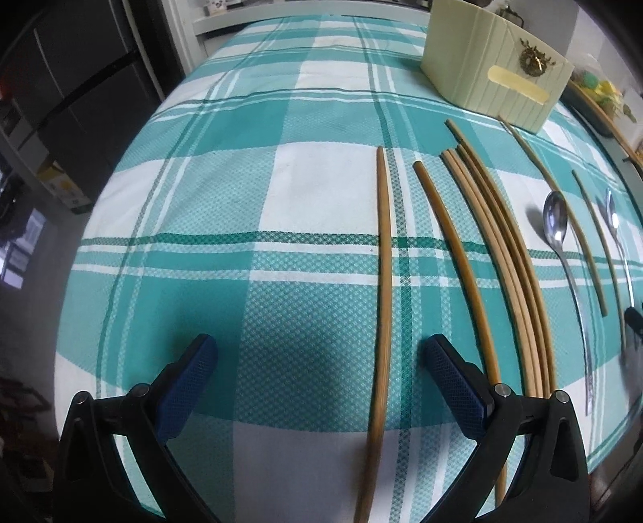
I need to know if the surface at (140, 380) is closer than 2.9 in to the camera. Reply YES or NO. NO
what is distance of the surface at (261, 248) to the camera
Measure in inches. about 5.0 in
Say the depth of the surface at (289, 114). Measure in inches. about 7.0 in
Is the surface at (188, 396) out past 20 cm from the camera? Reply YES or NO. NO
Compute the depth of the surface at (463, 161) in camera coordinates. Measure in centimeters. about 15.5 cm
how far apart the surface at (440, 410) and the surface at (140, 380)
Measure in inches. about 6.1 in
